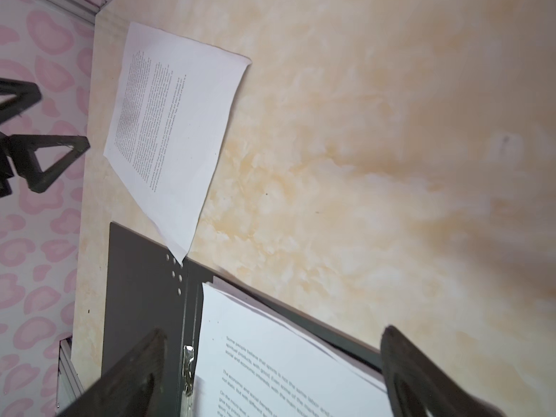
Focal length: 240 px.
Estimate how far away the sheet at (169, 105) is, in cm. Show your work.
Real size ≈ 21.3 cm
Edge pixels: (137, 204), (191, 40)
Size in pixels = √((191 − 137)² + (204 − 40)²) = 173 px
Depth = focal length × real size / size in pixels = 240 × 21.3 / 173 = 29.5 cm
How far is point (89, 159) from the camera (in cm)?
48.4
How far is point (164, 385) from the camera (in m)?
0.289
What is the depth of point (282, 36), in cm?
19.0
